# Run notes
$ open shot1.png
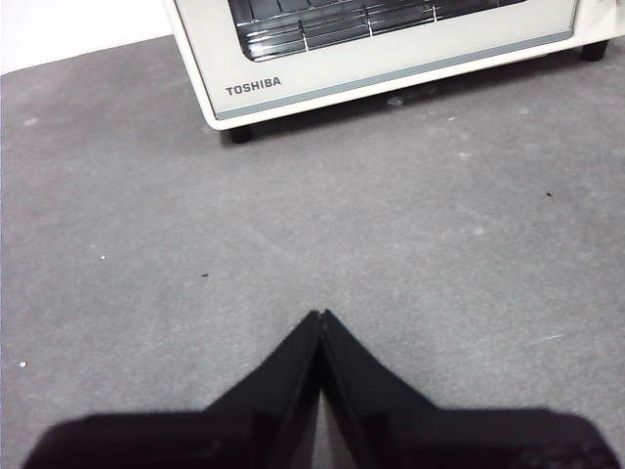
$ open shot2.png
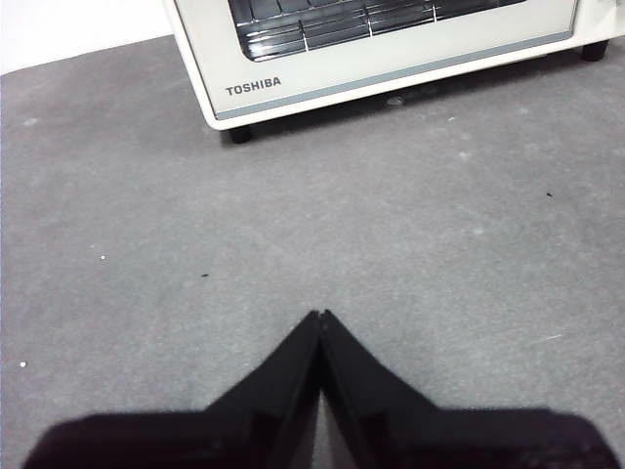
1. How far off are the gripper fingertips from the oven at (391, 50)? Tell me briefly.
Around 28.7 centimetres to the oven at (391, 50).
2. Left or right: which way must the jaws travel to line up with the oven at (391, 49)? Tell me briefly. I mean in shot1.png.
Right, that's it.
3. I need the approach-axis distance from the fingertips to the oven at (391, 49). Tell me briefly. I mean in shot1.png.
I'd say 26.9 centimetres.
